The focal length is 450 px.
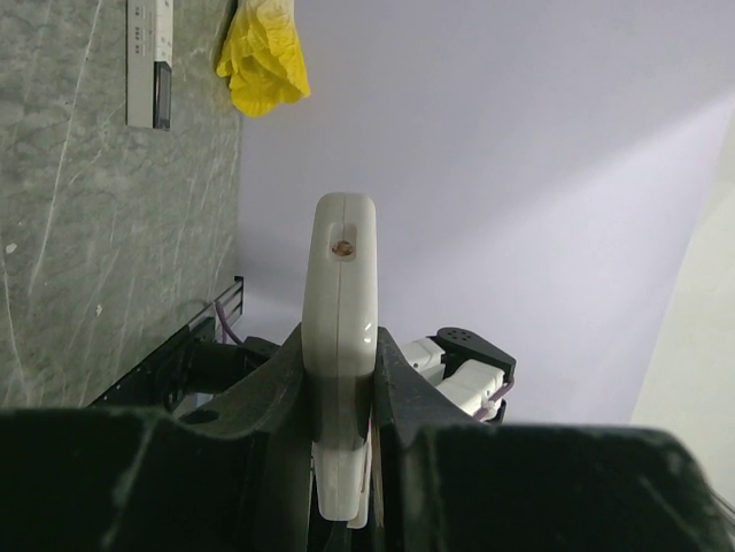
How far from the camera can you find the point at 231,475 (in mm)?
51

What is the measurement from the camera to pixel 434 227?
817 millimetres

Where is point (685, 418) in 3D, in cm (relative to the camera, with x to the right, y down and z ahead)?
(70.9, 30.9, 98.8)

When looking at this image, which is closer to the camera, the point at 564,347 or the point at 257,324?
the point at 257,324

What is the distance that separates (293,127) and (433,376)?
47.1 cm

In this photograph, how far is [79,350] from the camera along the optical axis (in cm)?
32.8

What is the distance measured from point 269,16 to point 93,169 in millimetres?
376

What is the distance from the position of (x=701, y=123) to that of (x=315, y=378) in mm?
976

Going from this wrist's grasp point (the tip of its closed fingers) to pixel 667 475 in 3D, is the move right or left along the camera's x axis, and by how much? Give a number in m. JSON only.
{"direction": "right", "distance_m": 0.027}

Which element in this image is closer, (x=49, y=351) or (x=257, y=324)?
(x=49, y=351)

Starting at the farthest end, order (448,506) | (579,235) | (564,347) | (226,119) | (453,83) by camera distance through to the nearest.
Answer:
(564,347) → (579,235) → (453,83) → (226,119) → (448,506)

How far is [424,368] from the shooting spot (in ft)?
1.932

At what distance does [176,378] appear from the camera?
506 mm

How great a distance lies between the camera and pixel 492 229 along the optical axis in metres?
0.824

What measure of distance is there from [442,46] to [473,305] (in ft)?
1.508

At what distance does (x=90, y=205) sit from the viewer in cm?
32.3

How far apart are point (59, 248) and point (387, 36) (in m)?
0.635

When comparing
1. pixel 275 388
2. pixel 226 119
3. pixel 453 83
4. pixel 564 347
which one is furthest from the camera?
pixel 564 347

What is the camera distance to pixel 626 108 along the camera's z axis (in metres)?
0.785

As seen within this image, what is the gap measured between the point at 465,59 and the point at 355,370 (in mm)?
780

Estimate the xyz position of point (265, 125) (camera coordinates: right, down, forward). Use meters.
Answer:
(-0.170, -0.259, 0.760)

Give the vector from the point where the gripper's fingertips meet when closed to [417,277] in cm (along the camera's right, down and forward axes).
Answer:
(10.2, -2.0, 68.9)

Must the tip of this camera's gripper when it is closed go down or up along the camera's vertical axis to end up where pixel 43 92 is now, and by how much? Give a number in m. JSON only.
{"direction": "up", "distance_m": 0.127}

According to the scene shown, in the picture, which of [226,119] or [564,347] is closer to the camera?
[226,119]

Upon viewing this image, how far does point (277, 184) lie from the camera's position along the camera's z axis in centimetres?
78.3

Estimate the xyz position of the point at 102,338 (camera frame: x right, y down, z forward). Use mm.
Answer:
(-211, 48, 358)

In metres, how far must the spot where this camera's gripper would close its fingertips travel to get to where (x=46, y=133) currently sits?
0.246
